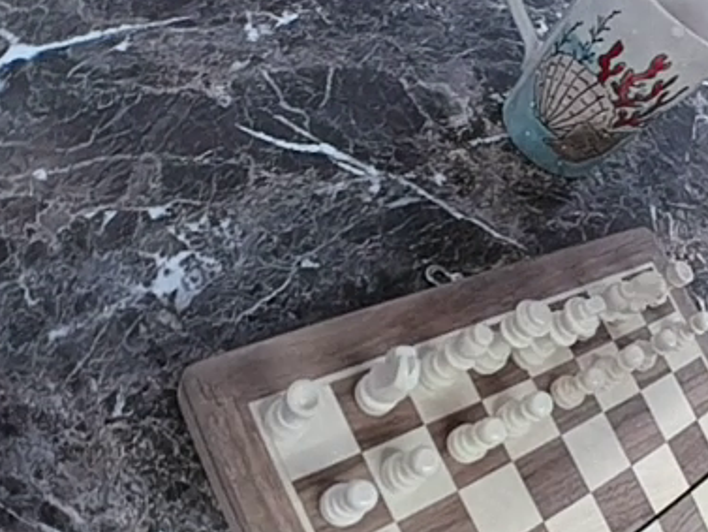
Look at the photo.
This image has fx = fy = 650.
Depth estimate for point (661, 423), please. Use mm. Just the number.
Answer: 296
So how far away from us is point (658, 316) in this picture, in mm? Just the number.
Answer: 333
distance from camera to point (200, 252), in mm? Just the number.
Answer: 288
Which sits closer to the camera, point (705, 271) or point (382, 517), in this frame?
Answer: point (382, 517)
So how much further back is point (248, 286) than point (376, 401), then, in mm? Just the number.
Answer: 47
